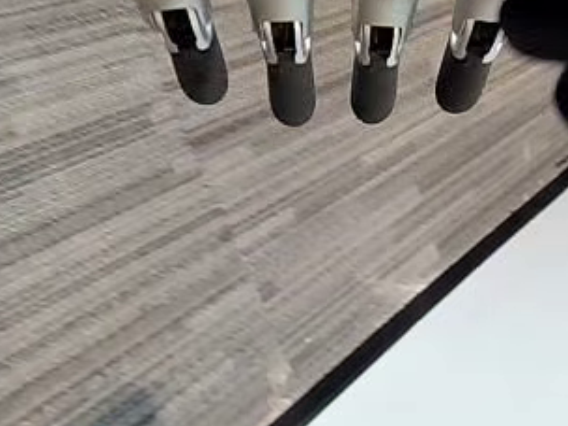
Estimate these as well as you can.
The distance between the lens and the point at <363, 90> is 7.2 inches.
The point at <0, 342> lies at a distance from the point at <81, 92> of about 10.4 inches.
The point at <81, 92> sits 26.0 inches from the camera.
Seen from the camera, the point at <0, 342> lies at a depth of 24.2 inches.
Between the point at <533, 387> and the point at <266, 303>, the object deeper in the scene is the point at <266, 303>.
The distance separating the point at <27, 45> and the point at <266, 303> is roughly 15.4 inches.
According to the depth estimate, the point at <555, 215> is 37.6 inches from the camera.
